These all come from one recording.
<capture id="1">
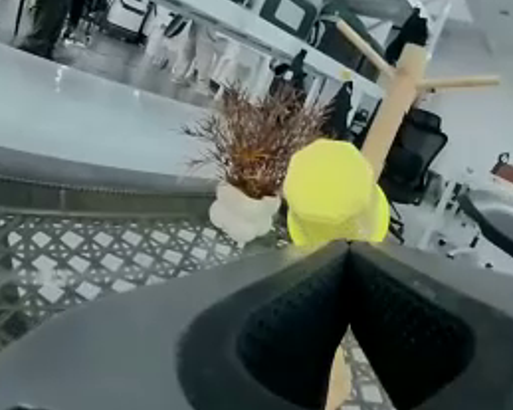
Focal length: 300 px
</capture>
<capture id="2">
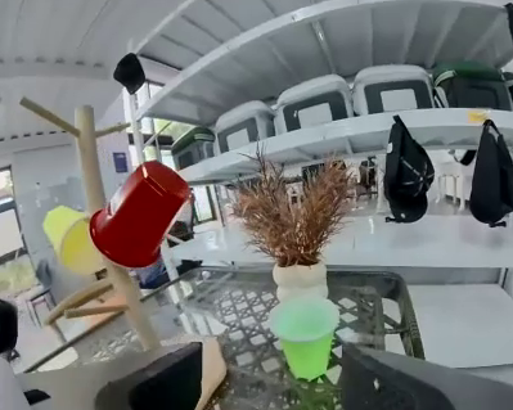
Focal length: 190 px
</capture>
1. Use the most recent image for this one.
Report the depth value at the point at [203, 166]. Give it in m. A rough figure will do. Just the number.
0.8
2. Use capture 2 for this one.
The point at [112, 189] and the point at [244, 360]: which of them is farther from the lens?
point at [112, 189]
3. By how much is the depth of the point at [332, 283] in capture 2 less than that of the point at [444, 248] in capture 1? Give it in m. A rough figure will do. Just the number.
2.0
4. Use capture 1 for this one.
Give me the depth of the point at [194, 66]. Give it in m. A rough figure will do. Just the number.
3.7
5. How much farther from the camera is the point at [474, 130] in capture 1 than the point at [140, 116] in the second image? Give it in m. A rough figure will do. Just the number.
2.5
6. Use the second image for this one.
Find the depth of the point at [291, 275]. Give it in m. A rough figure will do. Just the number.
0.3
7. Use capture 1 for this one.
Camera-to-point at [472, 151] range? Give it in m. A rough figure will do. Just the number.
3.5
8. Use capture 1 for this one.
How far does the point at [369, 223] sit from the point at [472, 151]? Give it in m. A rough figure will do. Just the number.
4.5
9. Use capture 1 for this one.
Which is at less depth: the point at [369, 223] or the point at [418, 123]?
point at [369, 223]
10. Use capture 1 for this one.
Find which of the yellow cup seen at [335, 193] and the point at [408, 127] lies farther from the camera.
point at [408, 127]
